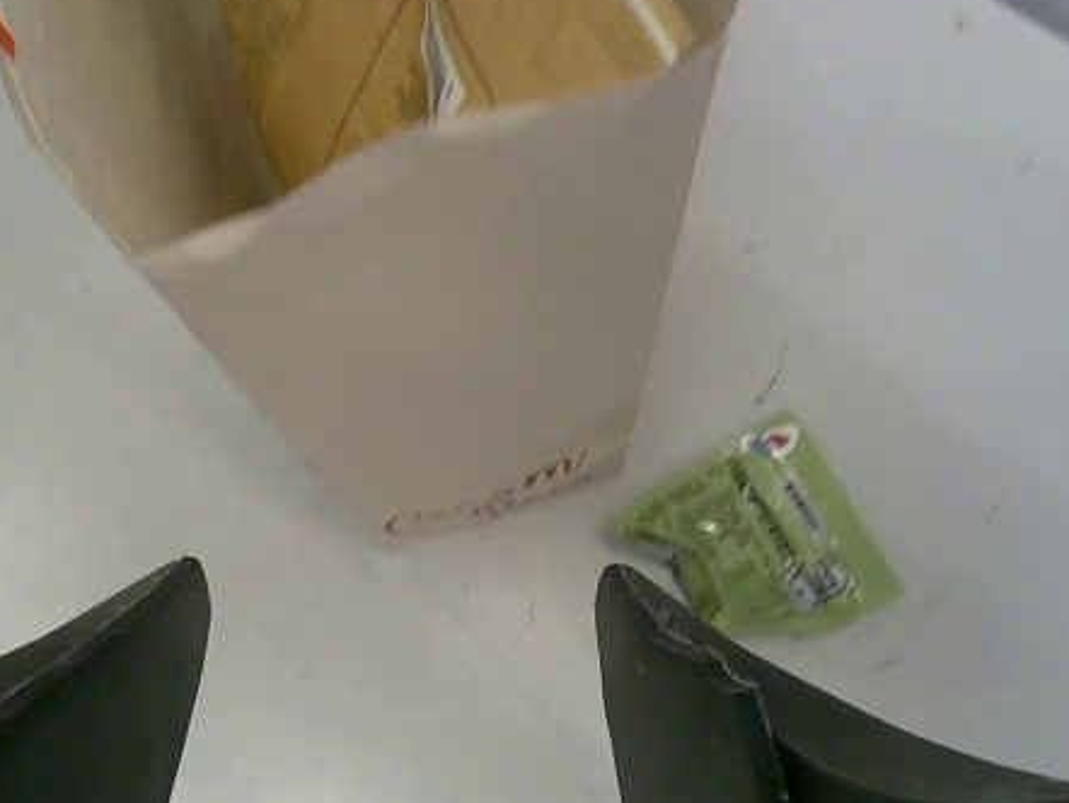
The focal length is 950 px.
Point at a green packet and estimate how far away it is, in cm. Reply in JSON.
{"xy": [770, 545], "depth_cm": 40.0}
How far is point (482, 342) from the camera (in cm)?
24.4
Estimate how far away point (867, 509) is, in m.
0.405
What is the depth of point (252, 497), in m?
0.439
